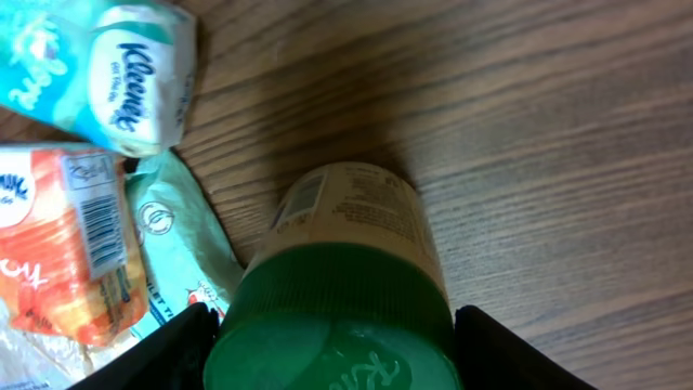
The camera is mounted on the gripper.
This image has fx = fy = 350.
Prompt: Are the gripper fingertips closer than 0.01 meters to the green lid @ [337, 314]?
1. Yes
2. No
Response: 2. No

